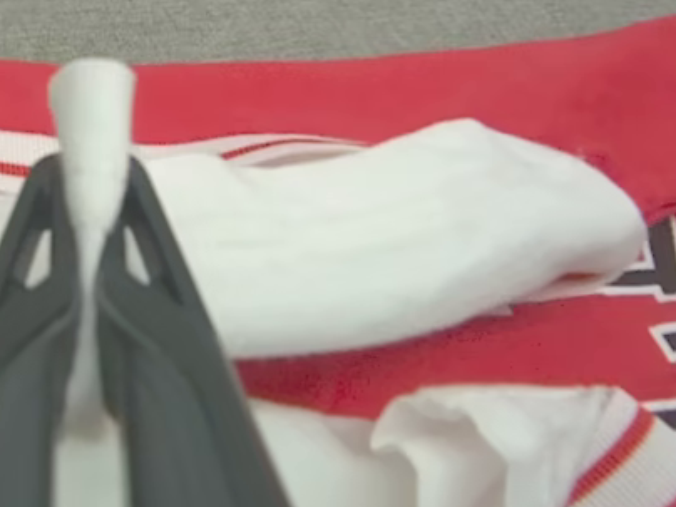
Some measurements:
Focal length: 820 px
In this image, which is closer: the point at x=405, y=506 or the point at x=589, y=102?
1. the point at x=589, y=102 2. the point at x=405, y=506
Answer: 2
In this image, which is closer: the point at x=437, y=307 or the point at x=616, y=285?
1. the point at x=616, y=285 2. the point at x=437, y=307
Answer: 2
In this image, which is closer: the point at x=404, y=472 or the point at x=655, y=218?
1. the point at x=655, y=218 2. the point at x=404, y=472
Answer: 2
Where along the depth axis is the point at x=273, y=97, counting from the camera?
1. 36.0 cm 2. 6.6 cm 3. 11.6 cm 4. 20.4 cm
Answer: 4
